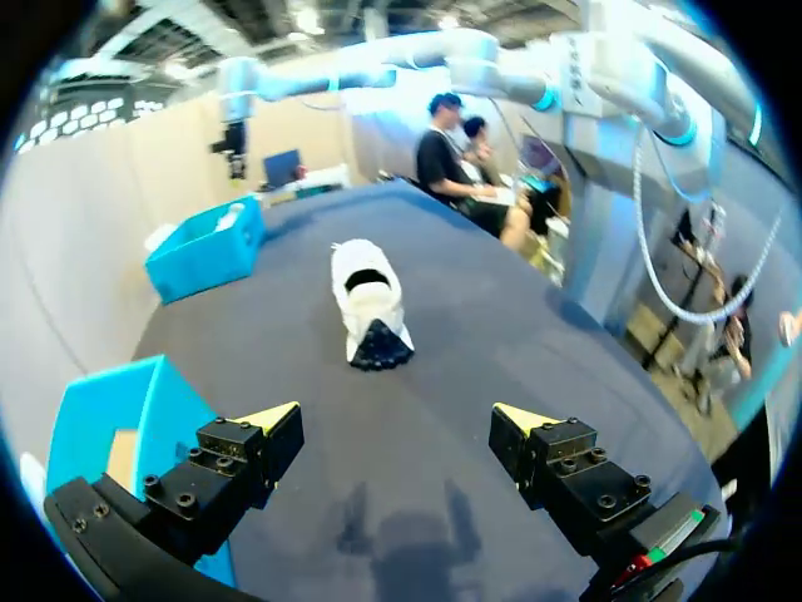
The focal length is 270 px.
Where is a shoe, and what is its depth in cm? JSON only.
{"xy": [370, 307], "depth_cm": 31.5}
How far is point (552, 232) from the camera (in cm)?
152.3
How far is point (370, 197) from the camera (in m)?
1.01
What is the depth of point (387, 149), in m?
2.06
